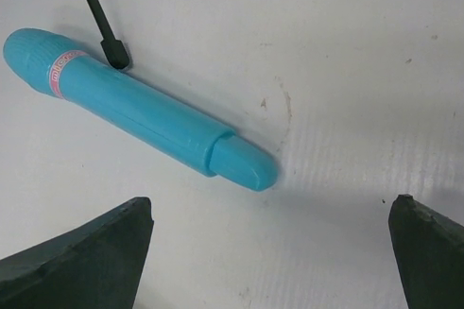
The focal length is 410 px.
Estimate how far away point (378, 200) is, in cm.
21.2
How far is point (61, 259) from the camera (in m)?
0.087
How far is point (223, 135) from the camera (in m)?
0.234
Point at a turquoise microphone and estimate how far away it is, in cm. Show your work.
Pixel: (47, 60)
Edge pixels: (129, 133), (152, 88)
Apparent size = sqrt((152 - 129)**2 + (133 - 88)**2) = 51 px
True size ~ 3.2 cm
Depth = focal length * true size / apparent size = 410 * 3.2 / 51 = 25.7 cm
